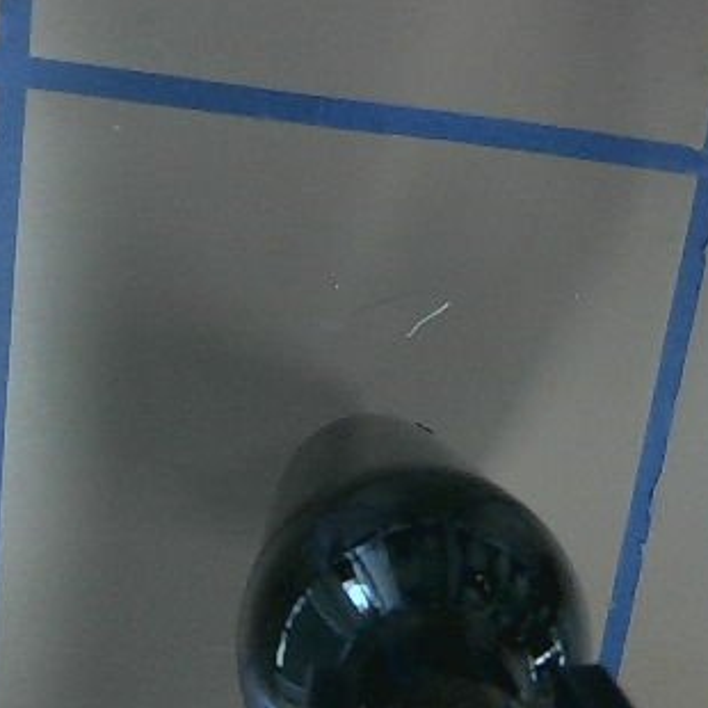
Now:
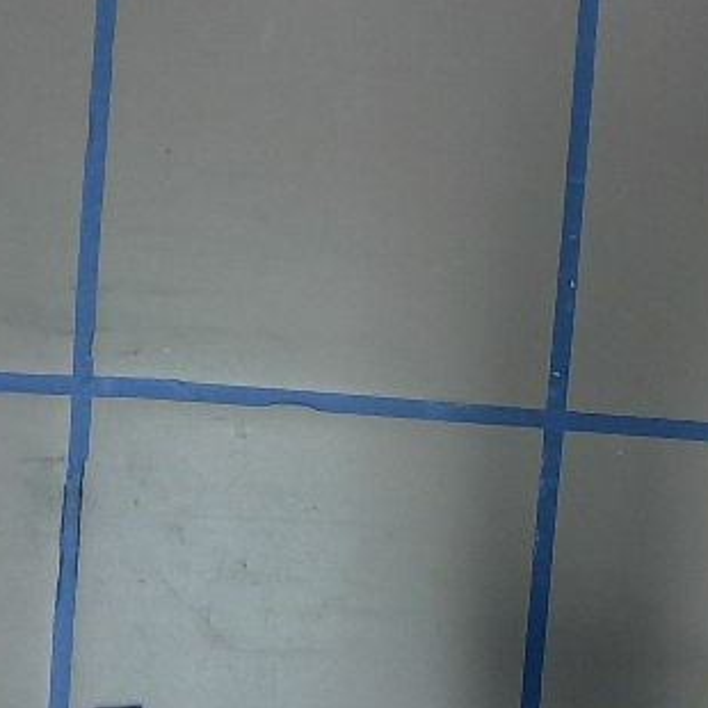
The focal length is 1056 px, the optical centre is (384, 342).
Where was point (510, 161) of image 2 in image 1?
out of view
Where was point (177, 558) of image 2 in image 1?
out of view
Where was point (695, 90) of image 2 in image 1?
out of view
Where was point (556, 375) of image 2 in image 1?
out of view
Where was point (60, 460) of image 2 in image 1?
out of view
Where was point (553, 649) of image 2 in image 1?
[21, 418]
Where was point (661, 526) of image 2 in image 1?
[182, 242]
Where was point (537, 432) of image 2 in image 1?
out of view
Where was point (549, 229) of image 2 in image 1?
out of view
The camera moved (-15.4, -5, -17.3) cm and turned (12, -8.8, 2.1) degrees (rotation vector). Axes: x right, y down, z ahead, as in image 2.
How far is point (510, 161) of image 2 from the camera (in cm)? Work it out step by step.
In image 1: out of view, so can't triangulate
Depth by eye ≈ 53.2 cm
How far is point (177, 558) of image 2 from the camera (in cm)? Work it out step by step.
In image 1: out of view, so can't triangulate
Depth by eye ≈ 53.9 cm
